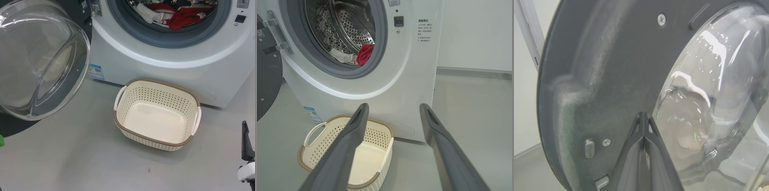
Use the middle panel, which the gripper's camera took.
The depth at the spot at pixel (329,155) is 62 mm.
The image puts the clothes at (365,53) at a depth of 437 mm.
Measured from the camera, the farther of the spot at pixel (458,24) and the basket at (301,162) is the spot at pixel (458,24).
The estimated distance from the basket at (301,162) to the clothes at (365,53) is 371 mm.
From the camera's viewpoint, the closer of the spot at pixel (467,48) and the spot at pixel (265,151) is the spot at pixel (265,151).
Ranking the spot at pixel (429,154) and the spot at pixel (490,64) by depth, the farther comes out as the spot at pixel (490,64).
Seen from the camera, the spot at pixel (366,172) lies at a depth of 451 mm.
